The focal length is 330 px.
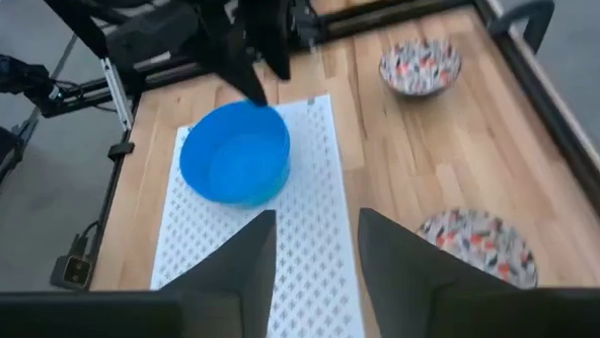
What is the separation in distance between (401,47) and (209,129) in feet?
1.185

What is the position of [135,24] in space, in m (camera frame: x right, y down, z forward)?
(-0.091, -0.079, 0.176)

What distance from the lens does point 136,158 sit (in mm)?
648

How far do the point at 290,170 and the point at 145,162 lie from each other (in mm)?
399

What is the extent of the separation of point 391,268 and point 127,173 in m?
0.664

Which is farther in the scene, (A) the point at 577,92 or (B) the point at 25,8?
(B) the point at 25,8

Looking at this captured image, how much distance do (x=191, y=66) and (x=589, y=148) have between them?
0.718 meters

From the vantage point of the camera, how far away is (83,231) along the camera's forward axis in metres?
0.567

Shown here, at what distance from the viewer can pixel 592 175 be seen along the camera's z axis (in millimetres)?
410

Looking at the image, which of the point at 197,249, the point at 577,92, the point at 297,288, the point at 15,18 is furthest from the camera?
the point at 15,18

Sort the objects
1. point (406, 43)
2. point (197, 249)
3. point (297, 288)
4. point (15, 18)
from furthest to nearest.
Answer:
point (15, 18), point (406, 43), point (197, 249), point (297, 288)

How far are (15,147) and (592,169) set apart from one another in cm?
296.5

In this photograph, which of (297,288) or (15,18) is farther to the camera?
(15,18)

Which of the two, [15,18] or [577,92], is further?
[15,18]

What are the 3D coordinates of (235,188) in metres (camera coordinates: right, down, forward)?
(-0.071, 0.021, 0.362)

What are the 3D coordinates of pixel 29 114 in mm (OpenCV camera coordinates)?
(-1987, -403, 2317)

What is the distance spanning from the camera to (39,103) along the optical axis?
30.20 inches

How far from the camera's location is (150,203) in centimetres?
58.0

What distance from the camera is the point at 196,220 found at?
0.374m

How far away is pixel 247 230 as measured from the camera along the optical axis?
3.37 inches

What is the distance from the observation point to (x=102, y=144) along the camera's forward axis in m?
1.993

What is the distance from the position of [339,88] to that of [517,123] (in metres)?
0.285

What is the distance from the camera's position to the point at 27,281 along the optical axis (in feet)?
5.240
